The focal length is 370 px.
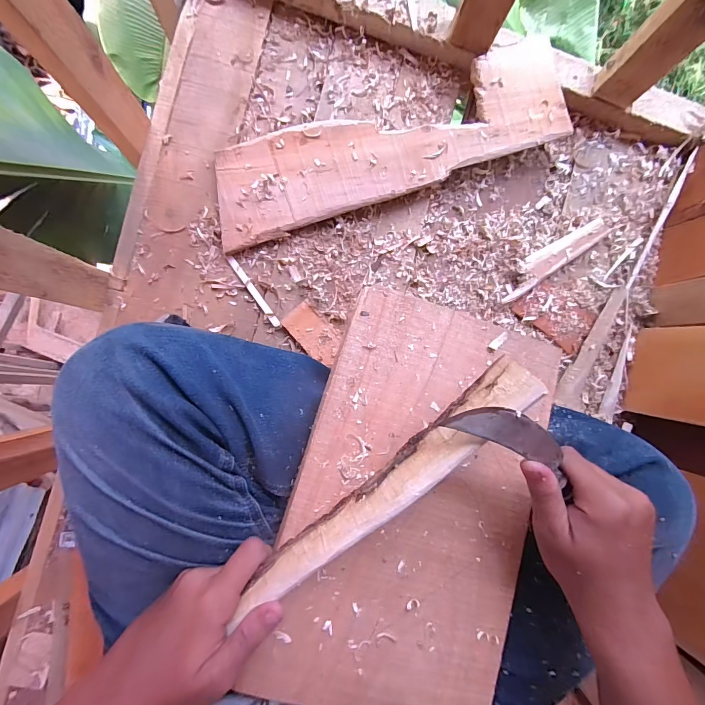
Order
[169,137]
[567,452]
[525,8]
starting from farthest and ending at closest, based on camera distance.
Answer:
[525,8], [169,137], [567,452]

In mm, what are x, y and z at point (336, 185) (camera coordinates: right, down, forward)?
(-20, -210, 463)

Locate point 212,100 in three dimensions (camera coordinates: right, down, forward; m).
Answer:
(-0.179, -0.323, 0.472)

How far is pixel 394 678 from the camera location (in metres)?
0.28

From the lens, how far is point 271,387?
11.97 inches

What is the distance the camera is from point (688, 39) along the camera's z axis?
0.39 meters

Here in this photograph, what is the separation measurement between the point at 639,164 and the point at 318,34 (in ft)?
1.56

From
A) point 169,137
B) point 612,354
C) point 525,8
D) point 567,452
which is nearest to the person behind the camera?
point 567,452

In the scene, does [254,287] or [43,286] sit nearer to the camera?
[43,286]

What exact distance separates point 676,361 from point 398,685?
0.48 metres

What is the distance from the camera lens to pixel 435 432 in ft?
0.81

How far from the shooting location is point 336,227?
0.49 meters

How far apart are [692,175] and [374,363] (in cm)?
53.7

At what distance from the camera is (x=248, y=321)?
482mm

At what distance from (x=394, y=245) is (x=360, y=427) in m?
0.28

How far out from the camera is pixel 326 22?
484 millimetres

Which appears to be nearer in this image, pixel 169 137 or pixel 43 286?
pixel 43 286

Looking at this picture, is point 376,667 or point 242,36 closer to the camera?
point 376,667

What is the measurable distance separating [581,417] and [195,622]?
14.67 inches

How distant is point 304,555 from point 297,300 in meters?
0.32

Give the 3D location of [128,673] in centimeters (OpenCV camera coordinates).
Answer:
(-13.8, 19.8, 22.7)

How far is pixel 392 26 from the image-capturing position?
1.511 ft

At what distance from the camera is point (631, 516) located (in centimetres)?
23.0
